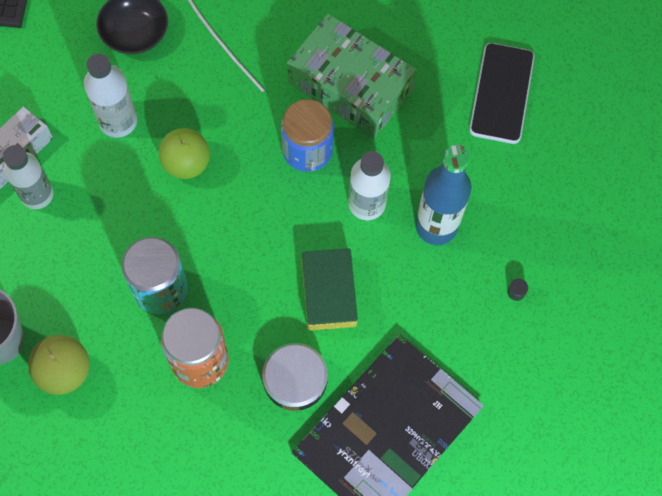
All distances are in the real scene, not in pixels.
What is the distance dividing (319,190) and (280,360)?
262 millimetres

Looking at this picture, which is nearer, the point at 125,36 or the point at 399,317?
the point at 399,317

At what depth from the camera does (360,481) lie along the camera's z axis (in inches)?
56.84

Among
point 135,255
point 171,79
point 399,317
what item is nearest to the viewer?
point 135,255

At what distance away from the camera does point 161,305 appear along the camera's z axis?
1489mm

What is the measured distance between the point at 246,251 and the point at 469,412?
0.374 metres

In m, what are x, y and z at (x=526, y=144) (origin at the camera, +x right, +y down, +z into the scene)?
(0.281, -0.149, 1.628)

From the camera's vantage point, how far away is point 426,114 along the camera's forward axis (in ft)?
5.384

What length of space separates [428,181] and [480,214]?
0.172 m

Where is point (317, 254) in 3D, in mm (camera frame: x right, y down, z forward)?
(-18, 8, 1529)

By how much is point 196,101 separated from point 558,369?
2.092ft

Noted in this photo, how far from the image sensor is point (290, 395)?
145.9cm

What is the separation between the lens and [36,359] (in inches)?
56.59

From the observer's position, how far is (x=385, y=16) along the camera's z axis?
1696mm

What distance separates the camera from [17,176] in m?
1.485

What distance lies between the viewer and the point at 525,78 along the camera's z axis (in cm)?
165.5

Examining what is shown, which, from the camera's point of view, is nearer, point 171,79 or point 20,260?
point 20,260
